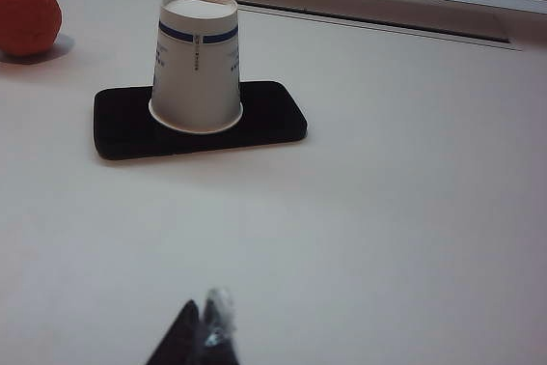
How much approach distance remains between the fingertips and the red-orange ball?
31.6cm.

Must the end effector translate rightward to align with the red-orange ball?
No.

